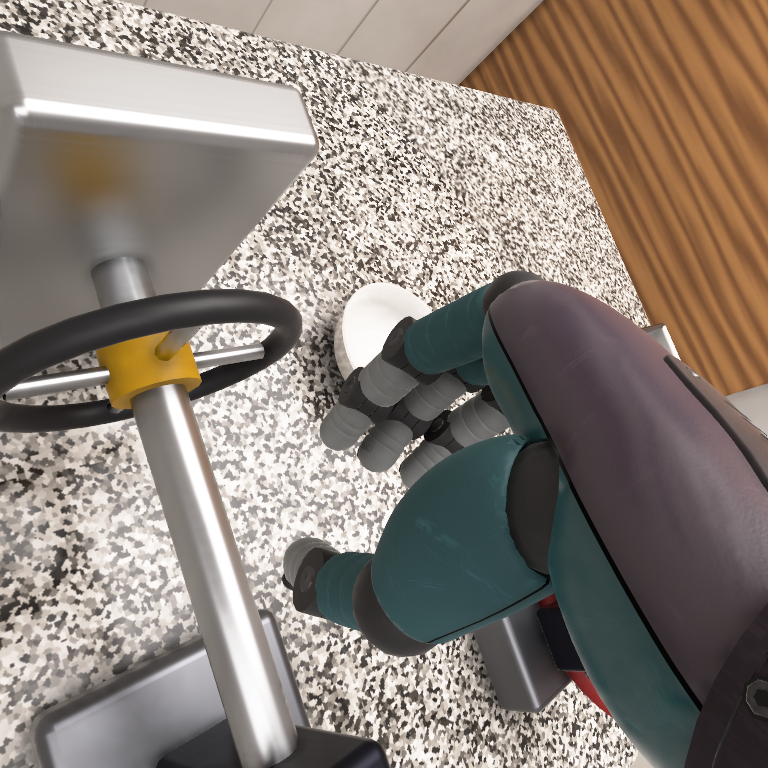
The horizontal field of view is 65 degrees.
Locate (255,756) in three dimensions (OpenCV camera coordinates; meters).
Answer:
(-0.062, 0.179, 0.290)

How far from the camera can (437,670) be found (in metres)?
0.548

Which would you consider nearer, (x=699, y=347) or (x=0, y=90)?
(x=0, y=90)

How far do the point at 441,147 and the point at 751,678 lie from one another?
853 millimetres

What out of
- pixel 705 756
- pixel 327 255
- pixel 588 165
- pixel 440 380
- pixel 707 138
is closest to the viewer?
pixel 705 756

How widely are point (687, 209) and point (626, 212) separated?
0.181 meters

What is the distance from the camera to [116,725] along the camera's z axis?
356 millimetres

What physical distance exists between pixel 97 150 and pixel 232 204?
84mm

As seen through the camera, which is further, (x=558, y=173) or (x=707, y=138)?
(x=707, y=138)

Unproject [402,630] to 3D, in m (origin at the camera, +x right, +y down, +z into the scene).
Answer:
(0.004, 0.049, 0.118)

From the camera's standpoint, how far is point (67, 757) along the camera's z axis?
0.338 m

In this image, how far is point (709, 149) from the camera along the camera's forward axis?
167.7 cm

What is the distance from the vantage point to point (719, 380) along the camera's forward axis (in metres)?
1.761

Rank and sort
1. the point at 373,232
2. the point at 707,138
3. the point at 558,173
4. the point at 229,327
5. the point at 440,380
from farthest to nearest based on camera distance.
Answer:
the point at 707,138, the point at 558,173, the point at 373,232, the point at 229,327, the point at 440,380

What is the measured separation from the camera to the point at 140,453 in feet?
1.480

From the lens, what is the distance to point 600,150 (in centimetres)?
189.8

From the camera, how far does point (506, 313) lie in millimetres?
126

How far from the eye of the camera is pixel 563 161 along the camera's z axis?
105.4 cm

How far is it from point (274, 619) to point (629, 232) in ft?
5.866

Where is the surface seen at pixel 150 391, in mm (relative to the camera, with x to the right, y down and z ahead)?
(-122, 4, 314)

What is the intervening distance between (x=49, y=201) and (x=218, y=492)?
0.160 metres

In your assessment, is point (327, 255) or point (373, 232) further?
point (373, 232)

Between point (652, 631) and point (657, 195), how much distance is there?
1986mm
